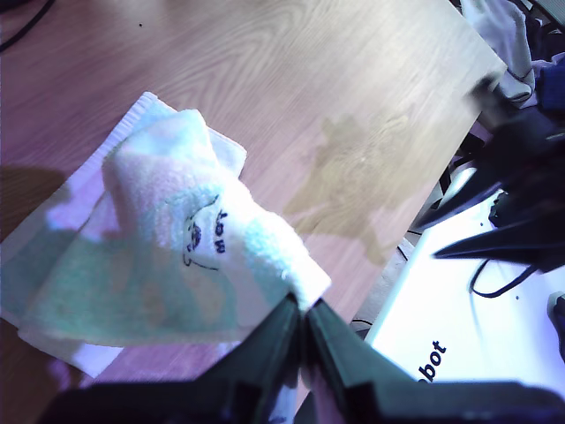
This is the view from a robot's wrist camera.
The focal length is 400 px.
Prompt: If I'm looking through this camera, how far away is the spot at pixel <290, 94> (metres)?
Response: 0.47

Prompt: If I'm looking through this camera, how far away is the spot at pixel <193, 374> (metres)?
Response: 0.34

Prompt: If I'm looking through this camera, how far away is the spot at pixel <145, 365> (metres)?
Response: 0.33

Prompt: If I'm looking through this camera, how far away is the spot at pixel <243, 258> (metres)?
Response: 0.14

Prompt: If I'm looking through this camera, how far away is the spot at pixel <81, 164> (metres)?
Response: 0.36

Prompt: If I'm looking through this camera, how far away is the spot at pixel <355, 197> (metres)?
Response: 0.47

